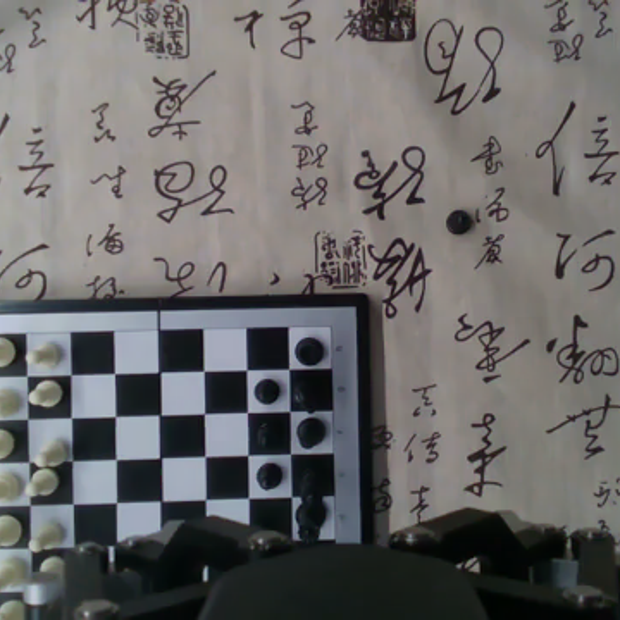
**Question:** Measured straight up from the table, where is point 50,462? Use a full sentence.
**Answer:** Measured up from the table, point 50,462 is at 1.0 in.

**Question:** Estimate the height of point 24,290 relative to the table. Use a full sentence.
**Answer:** Relative to the table, the height of point 24,290 is 0.0 in.

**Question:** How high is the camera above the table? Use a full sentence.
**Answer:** The lens's height over the table is 16.6 in.

